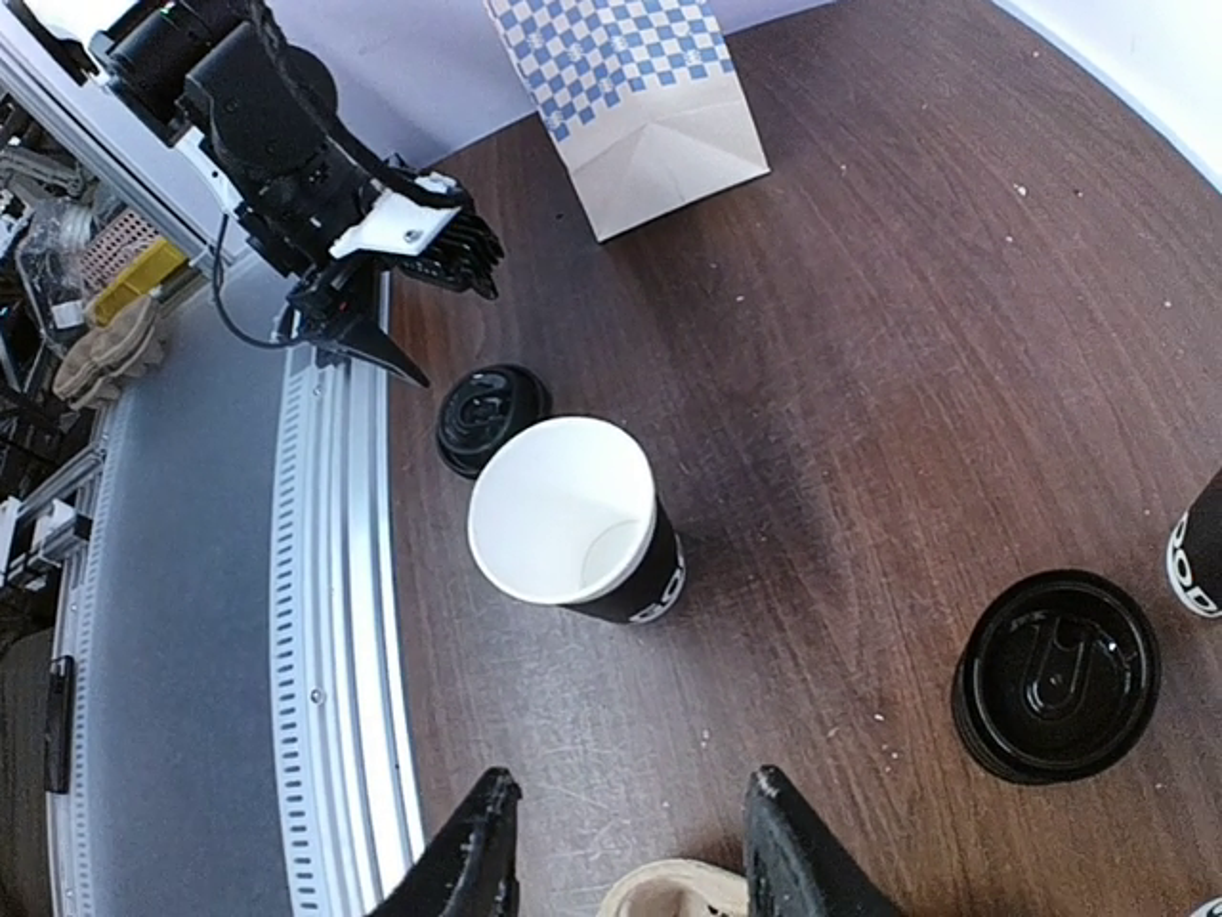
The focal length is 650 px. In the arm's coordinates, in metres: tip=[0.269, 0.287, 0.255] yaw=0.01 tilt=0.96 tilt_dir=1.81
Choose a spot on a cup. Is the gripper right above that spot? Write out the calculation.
Cup: at (569, 530)
Spot straight below the gripper: (780, 781)
Gap right in the picture ~ -0.085 m
Gap up in the picture ~ 0.125 m
Picture right, in the arm's axes = (cos(yaw), sin(yaw)) = (cos(0.01), sin(0.01)) = (1.000, 0.010)
Picture up, in the arm's axes = (-sin(yaw), cos(yaw)) = (-0.010, 1.000)
Move = gap right * picture right + gap up * picture up = -0.085 * (1.000, 0.010) + 0.125 * (-0.010, 1.000) = (-0.086, 0.124) m
New position = tip + move = (0.269, 0.287) + (-0.086, 0.124) = (0.183, 0.411) m
Distance to move = sqrt((-0.086)**2 + 0.124**2) = 0.151 m
Lined up (within 0.02 m)? 0.151 >= 0.02, so no
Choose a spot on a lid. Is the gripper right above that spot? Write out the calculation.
Lid: at (1054, 698)
Spot straight below the gripper: (780, 781)
Gap right in the picture ~ 0.129 m
Gap up in the picture ~ 0.018 m
Picture right, in the arm's axes = (cos(yaw), sin(yaw)) = (cos(0.01), sin(0.01)) = (1.000, 0.010)
Picture up, in the arm's axes = (-sin(yaw), cos(yaw)) = (-0.010, 1.000)
Move = gap right * picture right + gap up * picture up = 0.129 * (1.000, 0.010) + 0.018 * (-0.010, 1.000) = (0.129, 0.019) m
New position = tip + move = (0.269, 0.287) + (0.129, 0.019) = (0.398, 0.306) m
Distance to move = sqrt(0.129**2 + 0.019**2) = 0.130 m
Lined up (within 0.02 m)? 0.130 >= 0.02, so no
